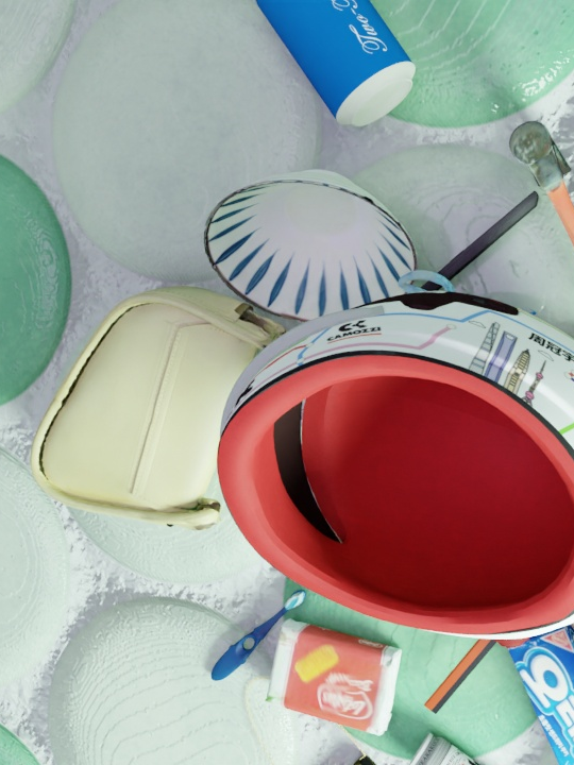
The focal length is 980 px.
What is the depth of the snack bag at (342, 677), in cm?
88.8
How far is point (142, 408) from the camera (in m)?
0.833
